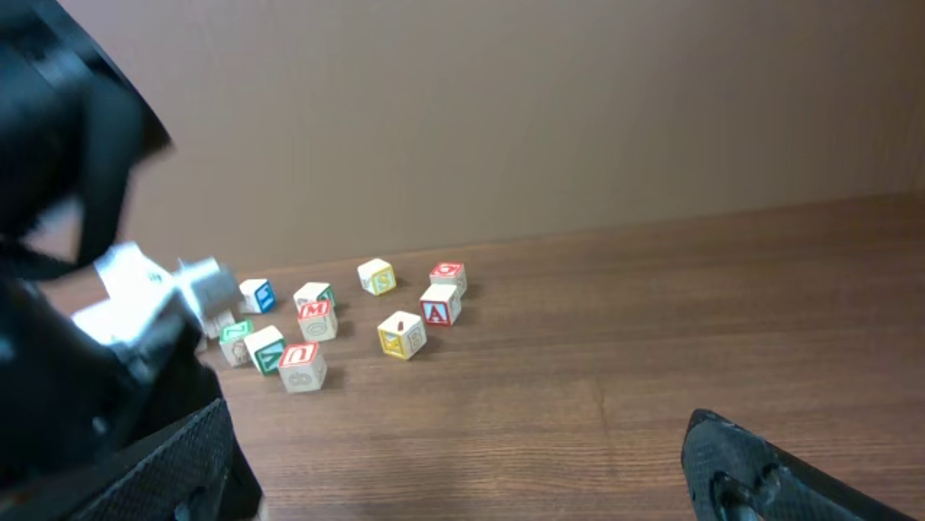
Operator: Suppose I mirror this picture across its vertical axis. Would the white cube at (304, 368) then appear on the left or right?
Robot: Right
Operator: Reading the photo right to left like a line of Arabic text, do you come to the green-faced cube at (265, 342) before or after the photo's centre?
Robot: After
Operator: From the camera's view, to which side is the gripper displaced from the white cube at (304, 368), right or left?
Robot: Right
